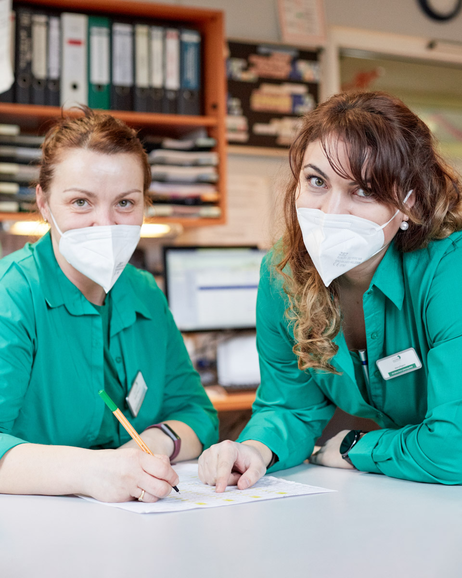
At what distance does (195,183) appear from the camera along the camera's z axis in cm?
237

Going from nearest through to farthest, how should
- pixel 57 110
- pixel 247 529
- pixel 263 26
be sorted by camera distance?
pixel 247 529
pixel 57 110
pixel 263 26

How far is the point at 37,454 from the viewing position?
934 millimetres

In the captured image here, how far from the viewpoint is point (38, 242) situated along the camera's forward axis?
1243 mm

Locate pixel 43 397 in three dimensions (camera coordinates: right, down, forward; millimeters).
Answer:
(-358, 207, 1137)

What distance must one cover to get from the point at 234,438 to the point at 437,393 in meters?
1.14

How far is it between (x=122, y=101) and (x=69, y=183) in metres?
1.19

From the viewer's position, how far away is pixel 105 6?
2.24 metres

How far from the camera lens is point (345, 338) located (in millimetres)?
1226

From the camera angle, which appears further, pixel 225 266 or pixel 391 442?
pixel 225 266

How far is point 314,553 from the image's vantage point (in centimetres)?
66

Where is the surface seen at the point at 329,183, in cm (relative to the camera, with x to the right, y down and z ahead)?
(18, -19, 106)

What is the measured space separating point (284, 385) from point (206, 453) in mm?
283

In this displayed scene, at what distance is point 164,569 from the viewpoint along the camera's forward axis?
62 cm

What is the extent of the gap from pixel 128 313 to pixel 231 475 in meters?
0.44

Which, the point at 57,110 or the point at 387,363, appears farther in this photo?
the point at 57,110

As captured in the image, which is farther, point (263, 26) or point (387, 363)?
point (263, 26)

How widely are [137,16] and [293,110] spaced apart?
0.87 m

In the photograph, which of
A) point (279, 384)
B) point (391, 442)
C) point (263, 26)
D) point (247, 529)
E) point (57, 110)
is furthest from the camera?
point (263, 26)

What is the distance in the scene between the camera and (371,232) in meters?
1.06

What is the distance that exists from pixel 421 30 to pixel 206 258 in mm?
1719

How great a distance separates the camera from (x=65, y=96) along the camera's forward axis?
220 cm

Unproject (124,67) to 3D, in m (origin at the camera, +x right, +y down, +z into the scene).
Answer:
(-0.40, -0.84, 2.26)
